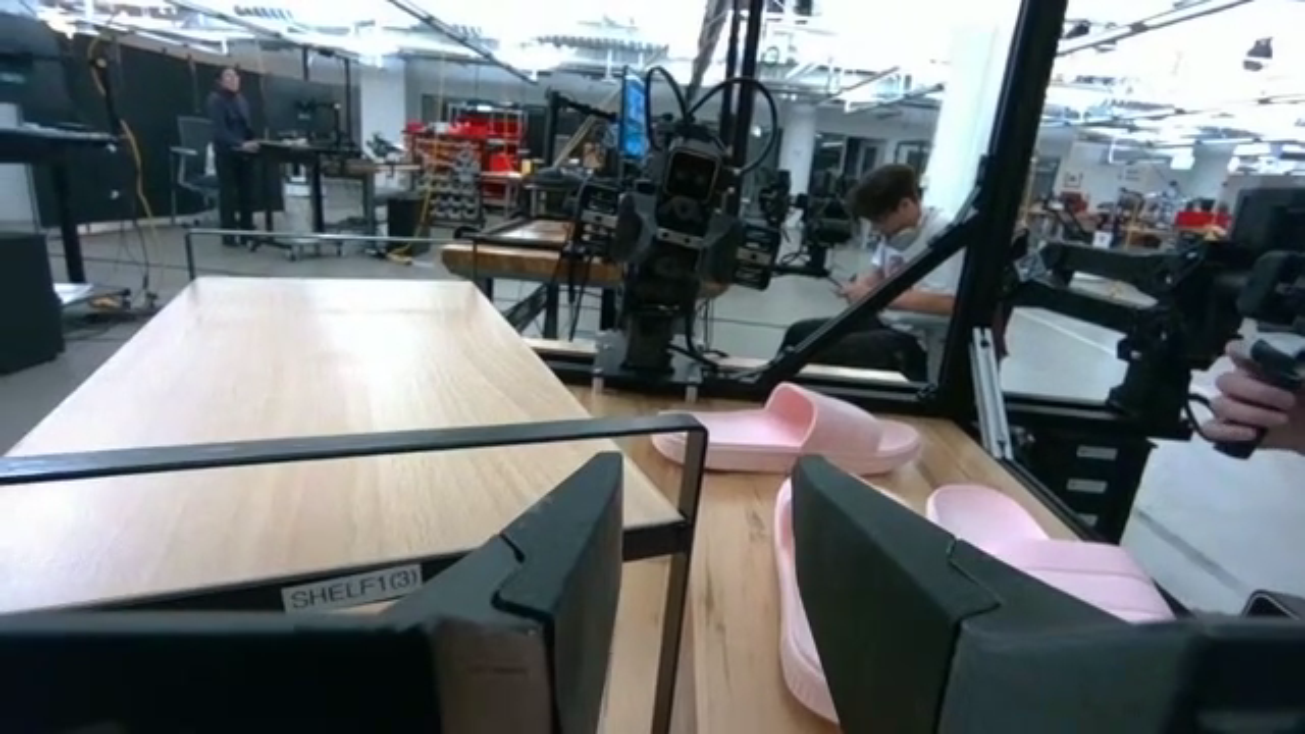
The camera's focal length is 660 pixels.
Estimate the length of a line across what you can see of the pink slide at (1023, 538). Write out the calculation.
Real span ≈ 17.2 cm
Edges: (933, 496), (1167, 605)
Span in the image = √((1167 − 933)² + (605 − 496)²) = 258 px
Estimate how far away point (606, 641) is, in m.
0.090
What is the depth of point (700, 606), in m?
0.404
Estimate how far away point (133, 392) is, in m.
0.264
